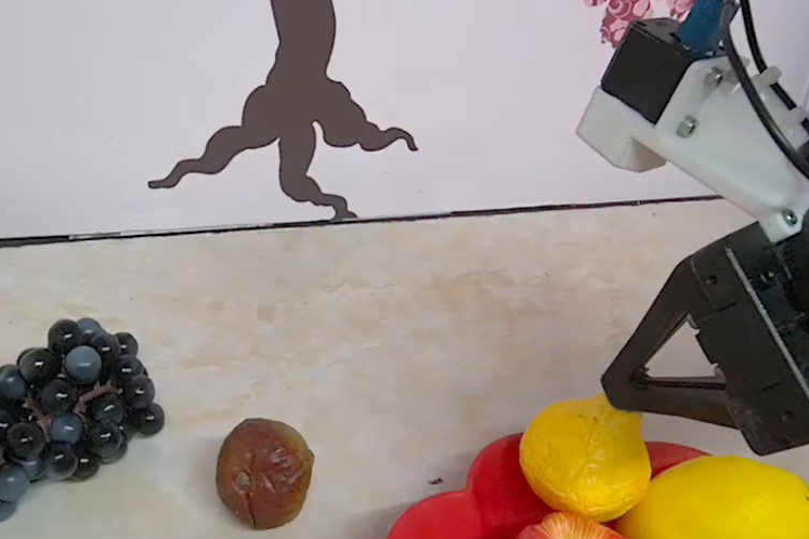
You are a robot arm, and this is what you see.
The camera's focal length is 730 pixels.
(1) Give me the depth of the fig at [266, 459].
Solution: The camera is 35.8 centimetres from the fig at [266, 459].
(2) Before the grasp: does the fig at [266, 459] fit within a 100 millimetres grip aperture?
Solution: Yes.
